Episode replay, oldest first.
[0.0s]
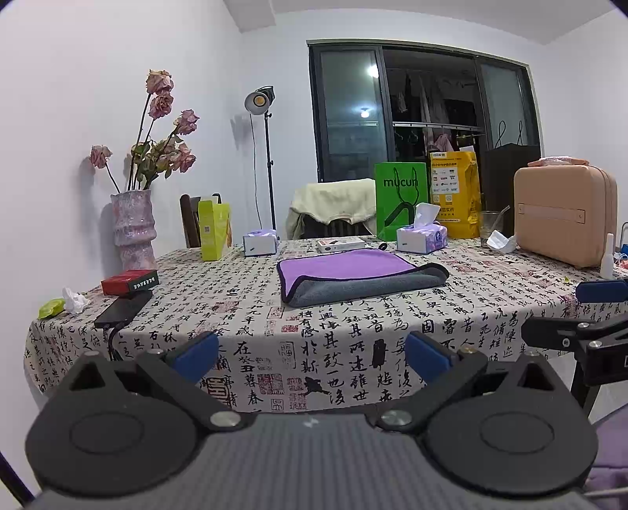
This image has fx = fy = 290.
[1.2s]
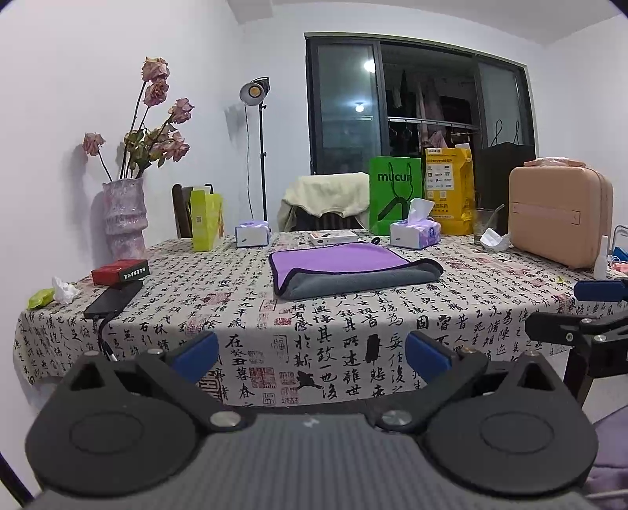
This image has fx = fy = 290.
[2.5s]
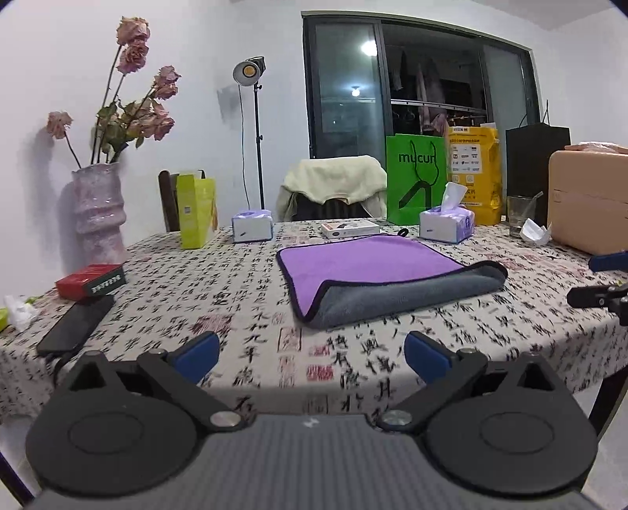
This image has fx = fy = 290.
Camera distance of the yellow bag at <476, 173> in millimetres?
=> Around 779 mm
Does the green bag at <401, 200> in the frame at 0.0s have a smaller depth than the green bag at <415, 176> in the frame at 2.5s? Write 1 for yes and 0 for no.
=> 0
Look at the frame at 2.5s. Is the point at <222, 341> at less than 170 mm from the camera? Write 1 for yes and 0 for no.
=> 0
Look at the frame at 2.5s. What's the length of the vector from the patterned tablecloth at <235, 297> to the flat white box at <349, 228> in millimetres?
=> Around 402 mm
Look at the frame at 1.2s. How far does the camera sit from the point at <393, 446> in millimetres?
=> Around 48 mm
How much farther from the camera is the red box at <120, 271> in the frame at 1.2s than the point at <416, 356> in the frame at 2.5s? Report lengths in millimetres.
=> 405 mm
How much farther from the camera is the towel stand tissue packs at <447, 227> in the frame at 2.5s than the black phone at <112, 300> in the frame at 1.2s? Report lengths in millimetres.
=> 179 mm
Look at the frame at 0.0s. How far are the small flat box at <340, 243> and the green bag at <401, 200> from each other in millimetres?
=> Around 281 mm
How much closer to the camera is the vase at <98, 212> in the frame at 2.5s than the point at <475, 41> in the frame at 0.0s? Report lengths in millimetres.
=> 1455 mm
